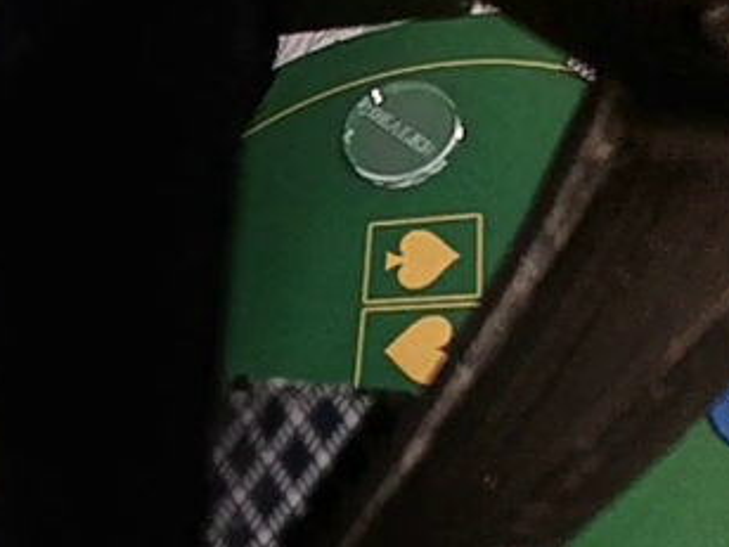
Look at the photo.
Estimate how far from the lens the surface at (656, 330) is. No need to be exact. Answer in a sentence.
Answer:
In camera coordinates, the surface at (656, 330) has a depth of 5 centimeters.
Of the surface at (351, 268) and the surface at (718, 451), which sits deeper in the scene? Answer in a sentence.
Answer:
Given the surface at (351, 268) and the surface at (718, 451), the farther one from the lens is the surface at (351, 268).
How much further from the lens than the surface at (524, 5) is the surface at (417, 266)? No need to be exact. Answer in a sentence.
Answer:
The front-to-back separation from the surface at (524, 5) back to the surface at (417, 266) is 34 centimeters.
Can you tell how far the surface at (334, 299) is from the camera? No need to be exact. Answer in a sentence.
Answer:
From the viewpoint of this photo, the surface at (334, 299) is 38 centimeters away.
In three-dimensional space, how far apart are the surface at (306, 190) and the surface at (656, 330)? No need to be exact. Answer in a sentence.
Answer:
distance from the surface at (306, 190) to the surface at (656, 330) is roughly 38 centimeters
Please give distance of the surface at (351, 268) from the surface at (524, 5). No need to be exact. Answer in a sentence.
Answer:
Going straight from the surface at (351, 268) to the surface at (524, 5) covers 35 centimeters.
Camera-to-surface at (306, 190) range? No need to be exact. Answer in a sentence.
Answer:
Looking through the camera, the surface at (306, 190) is about 42 centimeters away.
